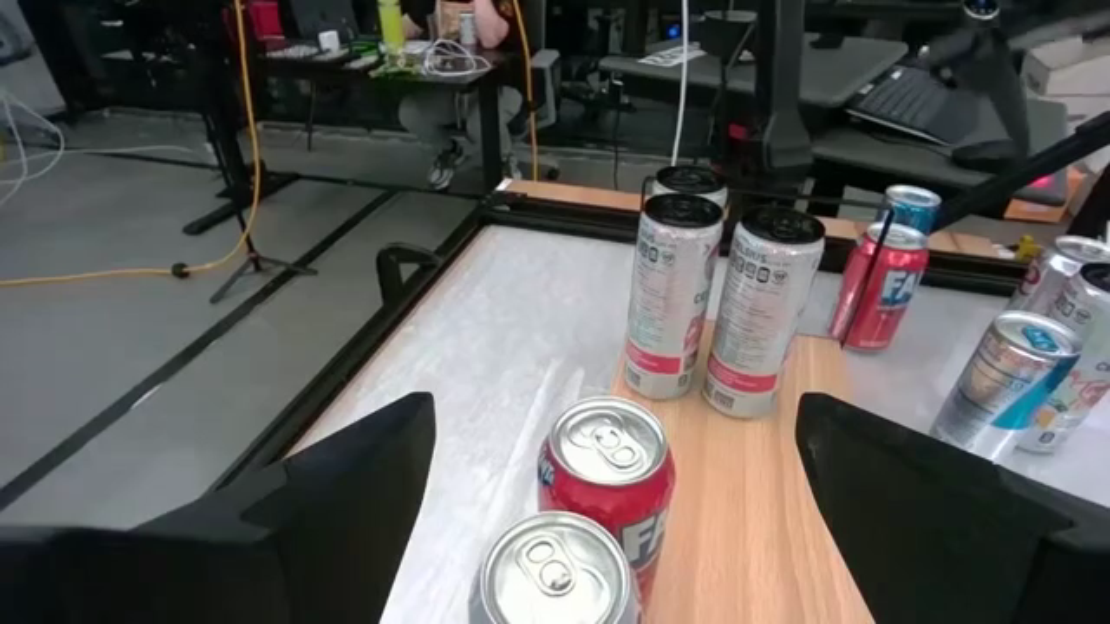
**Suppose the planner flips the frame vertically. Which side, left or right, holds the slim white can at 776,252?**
right

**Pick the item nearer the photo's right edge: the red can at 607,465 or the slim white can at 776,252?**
the slim white can

